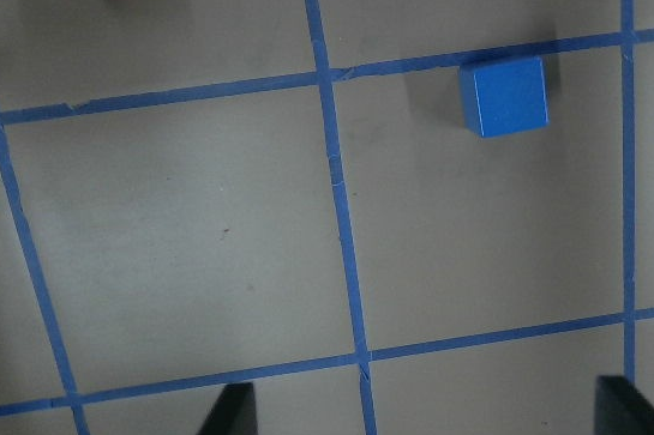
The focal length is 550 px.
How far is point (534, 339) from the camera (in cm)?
48.6
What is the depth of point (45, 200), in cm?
42.4
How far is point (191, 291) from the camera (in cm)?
45.0
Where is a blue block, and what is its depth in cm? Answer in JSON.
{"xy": [502, 91], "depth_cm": 38.3}
